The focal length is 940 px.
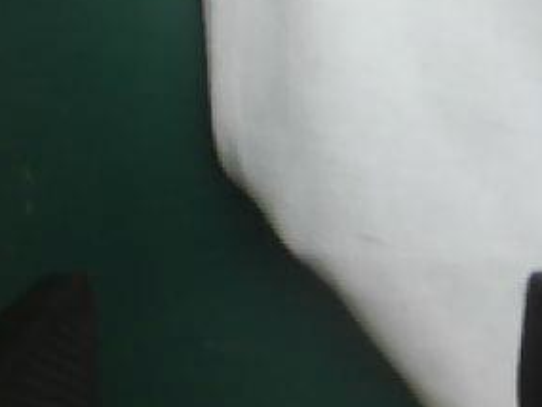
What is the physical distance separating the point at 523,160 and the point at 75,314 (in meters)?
0.108

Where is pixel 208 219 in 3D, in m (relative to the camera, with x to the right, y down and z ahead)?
(-0.012, 0.003, 0.184)

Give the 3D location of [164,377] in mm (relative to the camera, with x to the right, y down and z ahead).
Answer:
(-21, 33, 190)

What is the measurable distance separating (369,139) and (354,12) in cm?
2.4

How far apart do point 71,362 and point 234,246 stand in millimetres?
78

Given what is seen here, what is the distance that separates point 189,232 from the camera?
184 millimetres

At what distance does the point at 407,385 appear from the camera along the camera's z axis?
0.194 meters

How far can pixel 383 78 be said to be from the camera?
0.174 m

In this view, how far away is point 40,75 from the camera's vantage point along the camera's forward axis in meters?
0.175

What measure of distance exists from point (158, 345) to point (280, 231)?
0.106 ft

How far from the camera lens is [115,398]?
0.189m

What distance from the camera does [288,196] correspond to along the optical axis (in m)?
0.180

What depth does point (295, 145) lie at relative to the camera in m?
0.175

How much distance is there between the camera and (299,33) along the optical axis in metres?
0.168

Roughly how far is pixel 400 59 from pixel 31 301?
0.092 metres

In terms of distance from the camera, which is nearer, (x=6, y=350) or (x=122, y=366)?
(x=6, y=350)

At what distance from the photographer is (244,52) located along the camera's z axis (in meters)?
0.172

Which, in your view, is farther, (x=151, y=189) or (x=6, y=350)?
(x=151, y=189)

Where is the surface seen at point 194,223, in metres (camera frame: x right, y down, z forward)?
(-0.015, 0.004, 0.184)
